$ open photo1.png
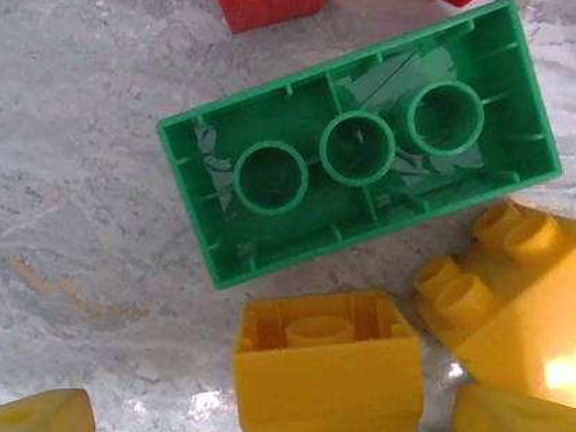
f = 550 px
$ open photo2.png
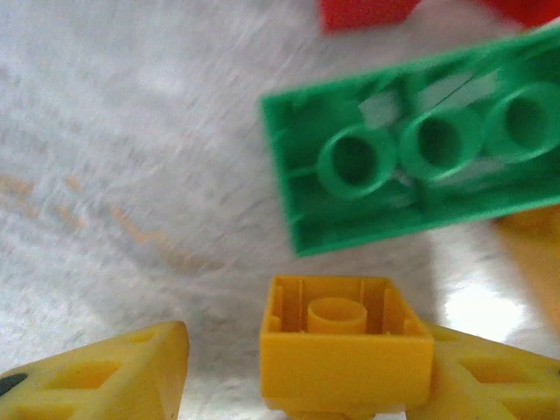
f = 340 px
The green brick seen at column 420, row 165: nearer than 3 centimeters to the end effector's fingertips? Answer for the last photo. no
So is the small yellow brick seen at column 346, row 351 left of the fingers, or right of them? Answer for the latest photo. right
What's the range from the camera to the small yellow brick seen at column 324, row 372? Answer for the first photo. 9.2 centimeters
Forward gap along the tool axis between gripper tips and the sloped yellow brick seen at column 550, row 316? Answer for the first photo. 0.9 centimeters
